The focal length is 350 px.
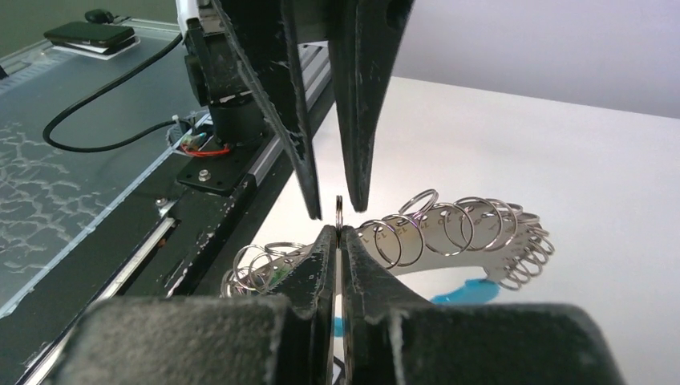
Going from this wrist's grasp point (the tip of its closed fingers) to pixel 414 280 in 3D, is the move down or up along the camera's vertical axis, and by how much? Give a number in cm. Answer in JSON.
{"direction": "down", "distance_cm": 6.4}

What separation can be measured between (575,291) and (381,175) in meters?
0.225

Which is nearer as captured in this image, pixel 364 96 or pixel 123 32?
pixel 364 96

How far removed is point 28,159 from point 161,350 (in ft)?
1.792

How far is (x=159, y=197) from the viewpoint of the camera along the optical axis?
1.255 feet

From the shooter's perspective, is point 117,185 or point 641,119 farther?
point 641,119

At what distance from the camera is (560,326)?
32mm

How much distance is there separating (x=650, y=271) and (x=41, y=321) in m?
0.547

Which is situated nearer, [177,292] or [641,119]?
[177,292]

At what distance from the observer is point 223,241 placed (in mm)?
358

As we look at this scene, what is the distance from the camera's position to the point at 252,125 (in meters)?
0.416

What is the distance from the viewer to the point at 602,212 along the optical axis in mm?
376

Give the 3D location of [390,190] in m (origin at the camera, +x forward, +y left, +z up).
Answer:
(0.397, -0.054, 0.003)

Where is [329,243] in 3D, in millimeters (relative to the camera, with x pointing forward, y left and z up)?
(118, 5, -17)

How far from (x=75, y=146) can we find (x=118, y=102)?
10.5 centimetres

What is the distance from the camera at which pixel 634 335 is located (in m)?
0.282

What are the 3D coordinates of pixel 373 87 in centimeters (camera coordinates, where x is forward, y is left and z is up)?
(11.6, -1.0, 3.5)

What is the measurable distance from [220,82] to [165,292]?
0.209 m

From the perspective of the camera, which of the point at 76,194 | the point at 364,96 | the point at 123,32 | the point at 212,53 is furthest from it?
the point at 123,32

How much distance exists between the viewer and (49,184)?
0.394 meters

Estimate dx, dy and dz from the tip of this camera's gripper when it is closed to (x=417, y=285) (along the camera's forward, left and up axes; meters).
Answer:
(0.165, -0.070, -0.067)

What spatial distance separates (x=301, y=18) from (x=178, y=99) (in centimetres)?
46.3

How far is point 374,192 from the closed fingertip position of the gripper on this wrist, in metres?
0.248

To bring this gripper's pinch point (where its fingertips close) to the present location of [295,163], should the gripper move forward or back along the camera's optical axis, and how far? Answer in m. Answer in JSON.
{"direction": "back", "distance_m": 0.023}

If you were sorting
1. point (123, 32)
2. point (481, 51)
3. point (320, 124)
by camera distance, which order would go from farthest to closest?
point (123, 32)
point (481, 51)
point (320, 124)

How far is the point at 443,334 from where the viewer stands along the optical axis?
0.032m

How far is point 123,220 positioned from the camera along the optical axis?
36.0cm
